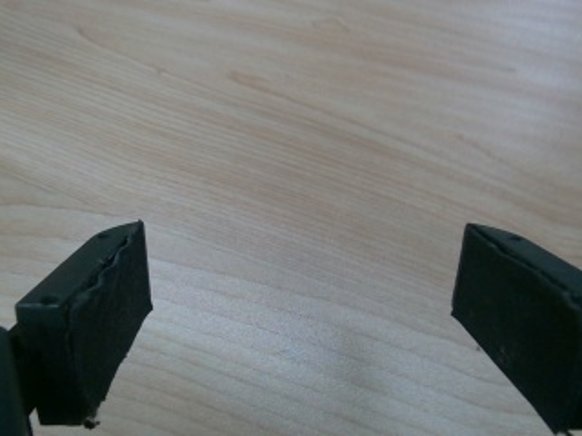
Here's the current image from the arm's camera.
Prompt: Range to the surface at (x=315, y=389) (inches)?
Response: 5.4 in, roughly.

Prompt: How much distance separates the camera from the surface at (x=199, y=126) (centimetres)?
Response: It's roughly 18.5 cm from the lens.

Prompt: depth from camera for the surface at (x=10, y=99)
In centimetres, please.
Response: That's 18.3 cm.

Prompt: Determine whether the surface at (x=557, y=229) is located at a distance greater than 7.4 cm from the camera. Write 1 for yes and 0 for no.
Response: 1

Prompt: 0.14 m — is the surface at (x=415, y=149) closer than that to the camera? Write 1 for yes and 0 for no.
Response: 0

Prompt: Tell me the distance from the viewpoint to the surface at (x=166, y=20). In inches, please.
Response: Somewhere near 8.5 in.

